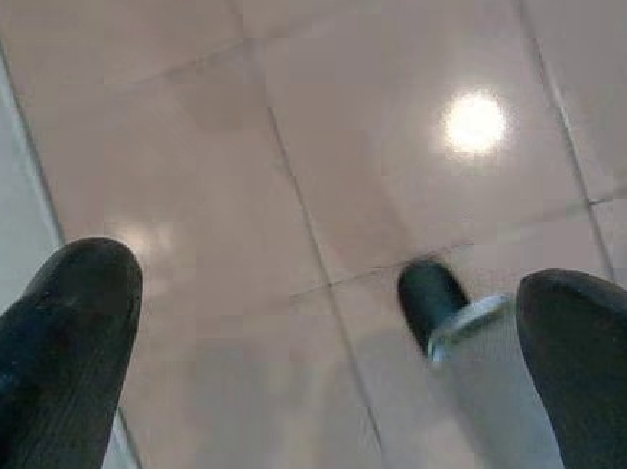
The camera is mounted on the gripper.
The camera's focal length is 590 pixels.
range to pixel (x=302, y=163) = 65.5 cm
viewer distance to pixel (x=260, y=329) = 67.0 cm
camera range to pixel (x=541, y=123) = 62.0 cm
